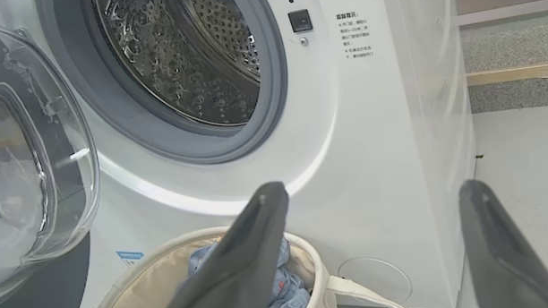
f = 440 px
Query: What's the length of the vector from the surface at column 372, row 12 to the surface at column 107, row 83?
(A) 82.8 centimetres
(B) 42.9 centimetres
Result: (B) 42.9 centimetres
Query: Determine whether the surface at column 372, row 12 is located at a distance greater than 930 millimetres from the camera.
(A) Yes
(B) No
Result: (B) No
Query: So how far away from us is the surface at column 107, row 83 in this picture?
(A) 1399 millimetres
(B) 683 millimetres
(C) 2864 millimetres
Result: (B) 683 millimetres
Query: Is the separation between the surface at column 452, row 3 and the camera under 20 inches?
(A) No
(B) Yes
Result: (A) No
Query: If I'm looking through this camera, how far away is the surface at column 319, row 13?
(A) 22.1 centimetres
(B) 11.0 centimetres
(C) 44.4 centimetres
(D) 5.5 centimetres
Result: (C) 44.4 centimetres
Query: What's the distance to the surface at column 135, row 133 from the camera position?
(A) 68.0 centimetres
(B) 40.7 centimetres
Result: (A) 68.0 centimetres
